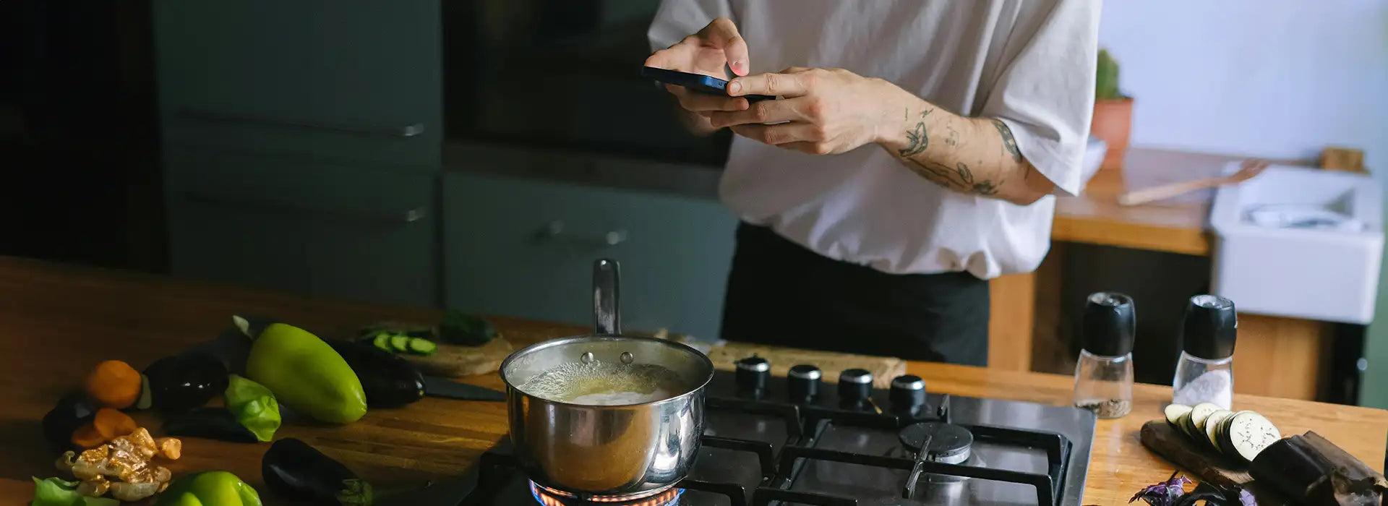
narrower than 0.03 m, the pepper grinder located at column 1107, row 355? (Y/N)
N.

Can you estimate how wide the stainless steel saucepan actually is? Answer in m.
0.19

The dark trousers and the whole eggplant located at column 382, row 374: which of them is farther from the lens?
dark trousers

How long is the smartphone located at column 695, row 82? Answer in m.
0.13

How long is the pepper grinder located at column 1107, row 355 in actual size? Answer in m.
0.14

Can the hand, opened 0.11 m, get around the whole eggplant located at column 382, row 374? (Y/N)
Y.

